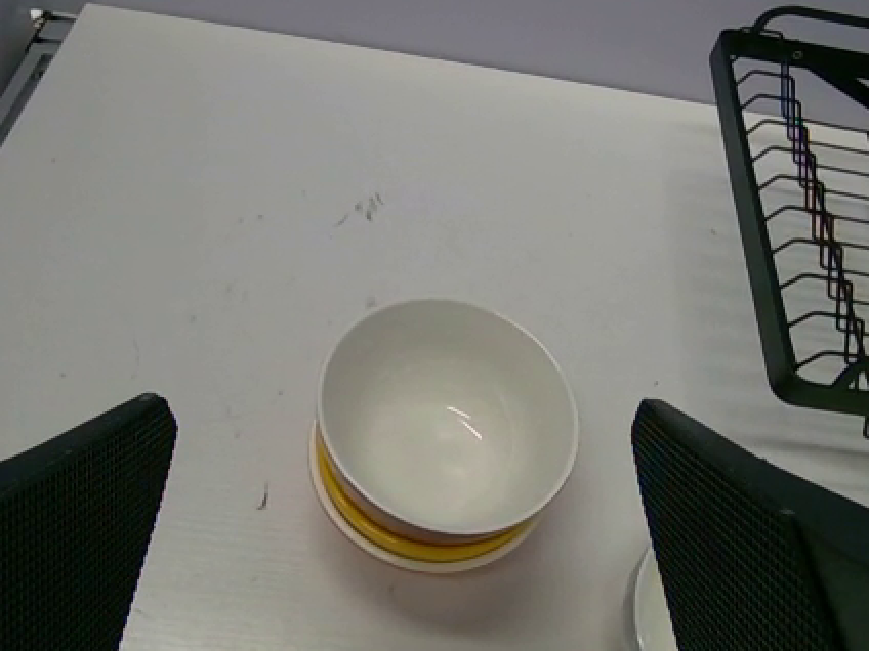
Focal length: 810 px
**distance from fingertips to the white bowl at [445, 410]? Round it.**
25 cm

